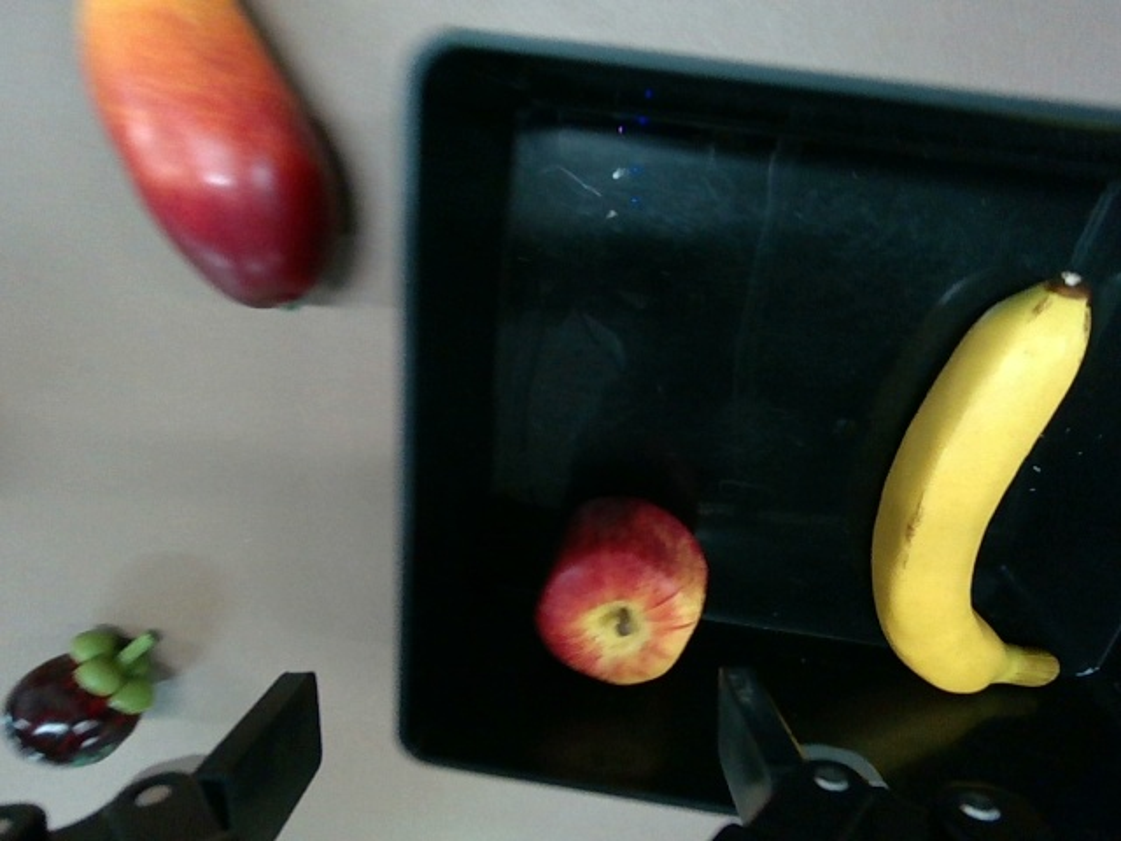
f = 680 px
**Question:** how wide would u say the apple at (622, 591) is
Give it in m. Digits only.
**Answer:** 0.059

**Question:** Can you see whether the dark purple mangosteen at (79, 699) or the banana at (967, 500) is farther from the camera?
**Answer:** dark purple mangosteen

